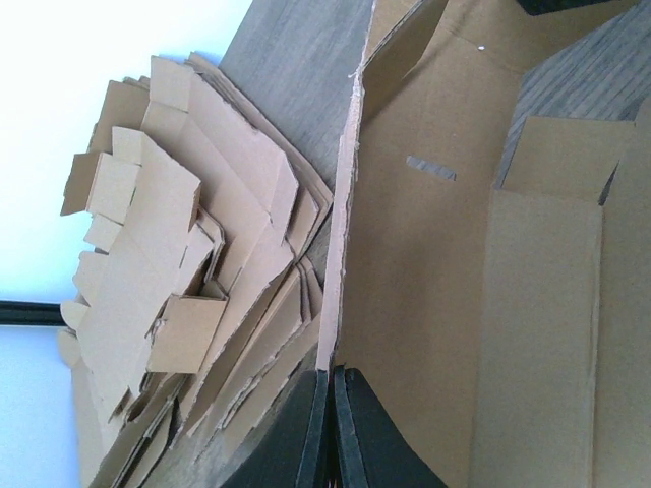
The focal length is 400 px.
Query: What's the depth of the spot at pixel (x=186, y=124) in this frame?
Result: That's 521 millimeters.
Query: What's the depth to the white wall at (x=61, y=61)?
Result: 463 millimeters, roughly.
Query: How far does the camera sit from the spot at pixel (x=68, y=314)?
Result: That's 596 millimeters.
Query: Which is closest to the camera between the spot at pixel (x=66, y=375) and the spot at pixel (x=90, y=121)?
Result: The spot at pixel (x=90, y=121) is nearer.
Query: Please determine how far apart the white wall at (x=61, y=61) and the spot at pixel (x=68, y=314) are.
Result: Around 356 millimeters.
Query: distance camera the spot at pixel (x=53, y=461)
Result: Somewhere near 561 millimeters.
